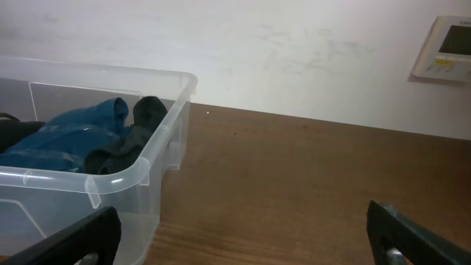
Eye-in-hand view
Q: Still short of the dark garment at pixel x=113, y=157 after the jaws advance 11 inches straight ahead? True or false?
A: False
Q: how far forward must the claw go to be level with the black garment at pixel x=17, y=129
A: 9.5 inches
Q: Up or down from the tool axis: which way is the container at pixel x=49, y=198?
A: Down
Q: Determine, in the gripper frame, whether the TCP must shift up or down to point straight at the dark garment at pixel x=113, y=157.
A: Down
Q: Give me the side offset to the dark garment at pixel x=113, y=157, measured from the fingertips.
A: Left: 4.8 inches
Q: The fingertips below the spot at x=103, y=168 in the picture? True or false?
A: True
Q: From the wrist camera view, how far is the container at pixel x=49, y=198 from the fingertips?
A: 6.6 inches
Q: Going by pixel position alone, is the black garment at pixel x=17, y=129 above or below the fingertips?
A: Above
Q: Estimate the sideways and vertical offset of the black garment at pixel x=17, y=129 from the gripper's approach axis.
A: Left: 12.6 inches and down: 2.8 inches
